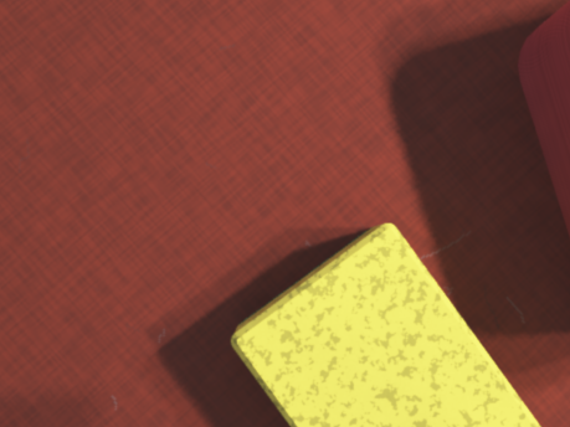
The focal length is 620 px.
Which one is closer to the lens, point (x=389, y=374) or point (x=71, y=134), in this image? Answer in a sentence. Point (x=389, y=374) is the nearer one.
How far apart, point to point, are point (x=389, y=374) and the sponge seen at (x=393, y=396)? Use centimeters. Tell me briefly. About 0.7 cm, straight-line.
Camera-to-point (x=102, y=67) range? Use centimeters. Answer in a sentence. I'd estimate 23.7 cm.
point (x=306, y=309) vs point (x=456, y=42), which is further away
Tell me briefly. Point (x=456, y=42), by depth.
